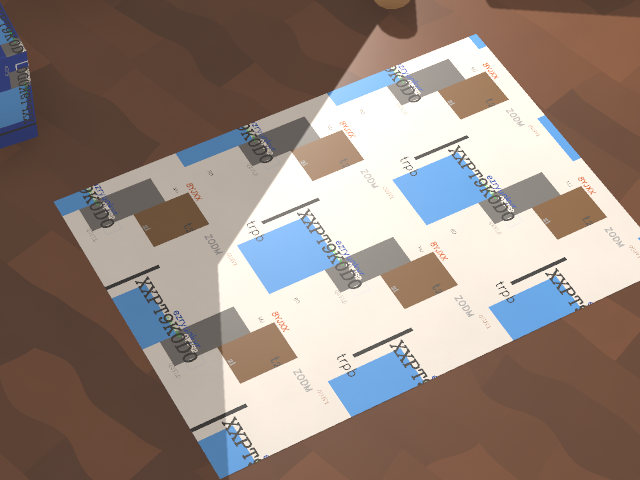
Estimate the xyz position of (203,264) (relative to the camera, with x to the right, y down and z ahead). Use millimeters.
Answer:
(-67, 14, 970)

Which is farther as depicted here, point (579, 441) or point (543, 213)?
point (543, 213)

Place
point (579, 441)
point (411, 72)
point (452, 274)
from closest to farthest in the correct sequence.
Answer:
point (579, 441), point (452, 274), point (411, 72)

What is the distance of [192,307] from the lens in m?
0.952

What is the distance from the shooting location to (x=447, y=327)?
37.44 inches

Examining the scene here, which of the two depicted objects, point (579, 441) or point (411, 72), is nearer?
point (579, 441)

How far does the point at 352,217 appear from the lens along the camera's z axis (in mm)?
996

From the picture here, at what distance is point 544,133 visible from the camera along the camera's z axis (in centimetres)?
104.2

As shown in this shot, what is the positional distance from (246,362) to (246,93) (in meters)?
0.199

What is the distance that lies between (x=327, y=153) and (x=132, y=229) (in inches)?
5.10

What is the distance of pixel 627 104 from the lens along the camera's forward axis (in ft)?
3.478

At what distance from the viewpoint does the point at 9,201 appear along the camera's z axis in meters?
0.992

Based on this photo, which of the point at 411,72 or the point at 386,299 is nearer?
the point at 386,299

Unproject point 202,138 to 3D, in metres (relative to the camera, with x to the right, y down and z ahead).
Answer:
(-0.071, -0.062, 1.028)

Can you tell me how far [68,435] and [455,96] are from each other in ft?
1.091

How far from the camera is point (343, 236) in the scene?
987mm

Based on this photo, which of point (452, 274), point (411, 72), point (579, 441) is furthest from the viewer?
point (411, 72)

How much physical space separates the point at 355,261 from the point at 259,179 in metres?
0.082

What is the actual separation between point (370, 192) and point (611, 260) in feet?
0.483

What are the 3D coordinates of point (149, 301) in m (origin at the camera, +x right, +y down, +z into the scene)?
(-0.096, 0.035, 0.953)

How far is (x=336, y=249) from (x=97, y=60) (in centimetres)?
20.8

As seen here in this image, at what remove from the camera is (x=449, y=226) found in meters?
0.995

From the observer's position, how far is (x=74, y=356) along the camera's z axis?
0.929m
